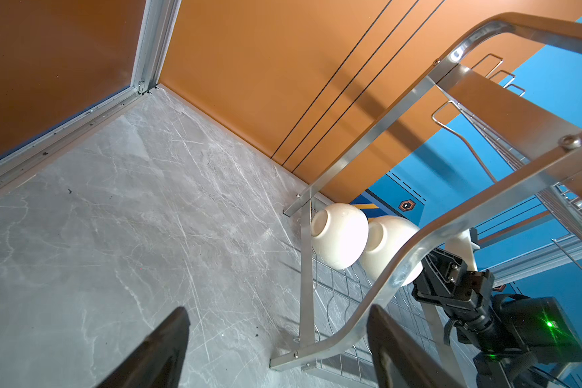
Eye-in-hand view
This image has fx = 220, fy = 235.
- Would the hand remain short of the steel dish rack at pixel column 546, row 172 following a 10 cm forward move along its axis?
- No.
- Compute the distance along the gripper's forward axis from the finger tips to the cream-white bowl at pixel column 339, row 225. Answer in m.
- 0.248 m.
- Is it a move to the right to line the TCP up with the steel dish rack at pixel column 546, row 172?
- Yes.
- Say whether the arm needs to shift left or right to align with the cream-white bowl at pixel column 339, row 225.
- Right.
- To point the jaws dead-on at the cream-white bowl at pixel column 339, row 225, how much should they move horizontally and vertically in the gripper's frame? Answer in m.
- Right: 0.099 m; down: 0.129 m.
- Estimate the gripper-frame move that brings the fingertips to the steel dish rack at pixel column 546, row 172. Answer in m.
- Right: 0.179 m; up: 0.030 m; forward: 0.077 m.
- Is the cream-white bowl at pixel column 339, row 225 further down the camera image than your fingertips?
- No.
